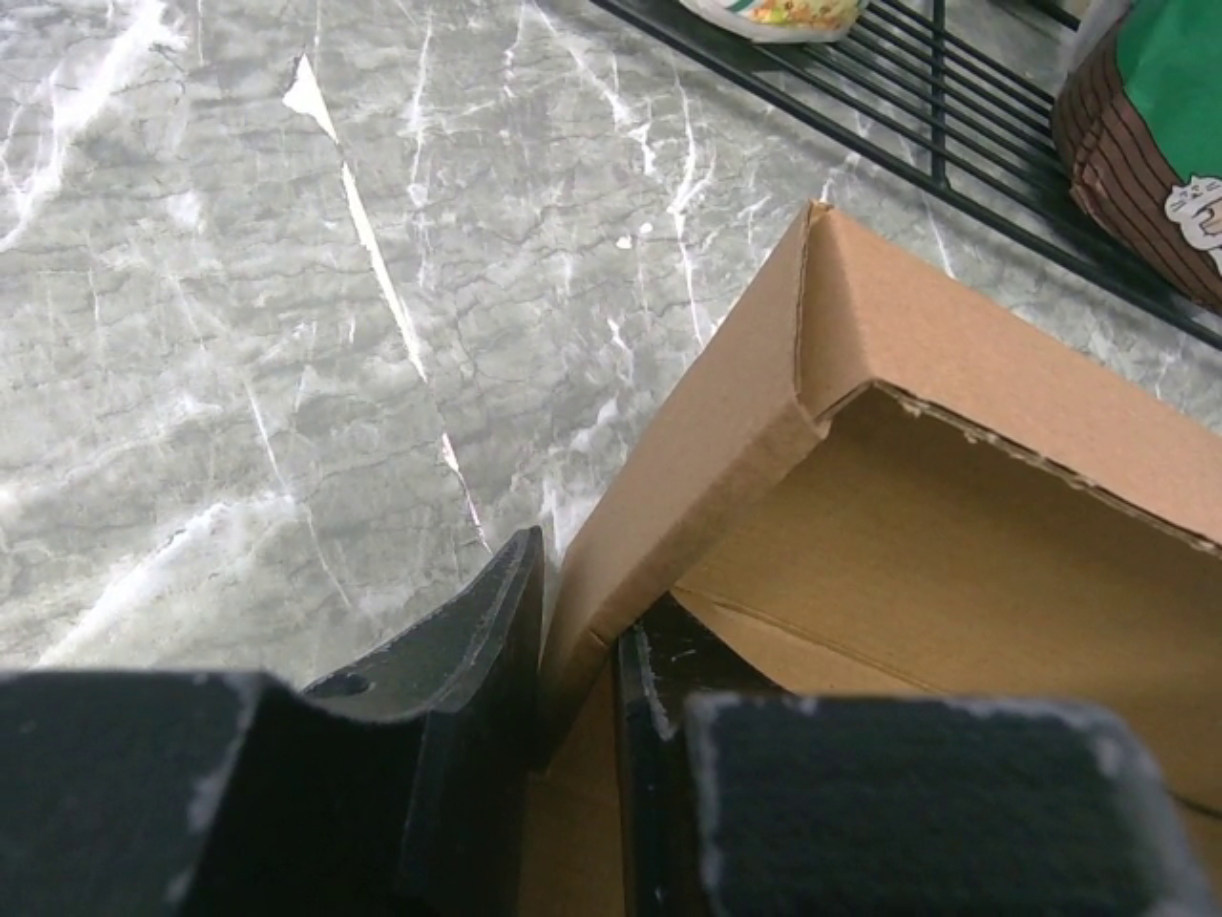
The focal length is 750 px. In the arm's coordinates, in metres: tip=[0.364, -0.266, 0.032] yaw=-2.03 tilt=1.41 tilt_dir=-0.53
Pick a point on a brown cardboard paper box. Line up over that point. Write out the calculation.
Brown cardboard paper box: pixel (888, 488)
Spot straight below the gripper: (578, 552)
Offset right in the image ≈ 0.049 m
Offset up in the image ≈ 0.007 m
Image right, in the arm's axes = (cos(yaw), sin(yaw)) = (cos(-2.03), sin(-2.03)) = (-0.443, -0.896)
Image up, in the arm's axes = (-sin(yaw), cos(yaw)) = (0.896, -0.443)
Move = offset right × image right + offset up × image up = 0.049 × (-0.443, -0.896) + 0.007 × (0.896, -0.443) = (-0.015, -0.047) m
Goal = tip + move = (0.364, -0.266) + (-0.015, -0.047) = (0.349, -0.313) m
Distance to move = √((-0.015)² + (-0.047)²) = 0.049 m
Lined up before moving (within 0.02 m)? 0.049 ≥ 0.02, so no
